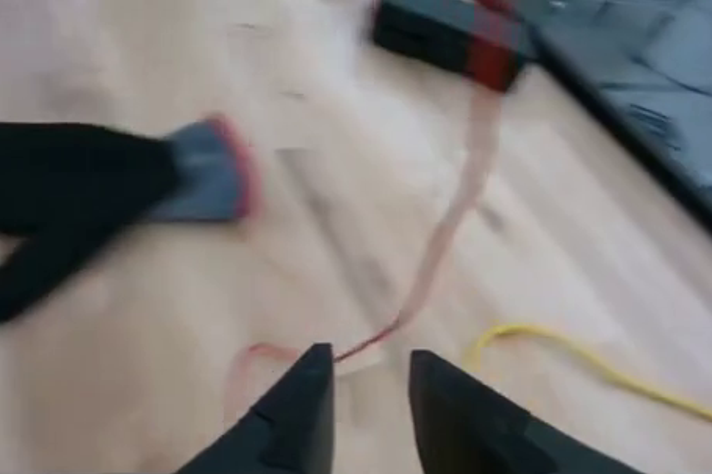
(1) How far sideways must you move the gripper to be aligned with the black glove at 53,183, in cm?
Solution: left by 15.0 centimetres
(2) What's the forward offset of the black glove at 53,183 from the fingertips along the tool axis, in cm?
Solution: 16.2 centimetres
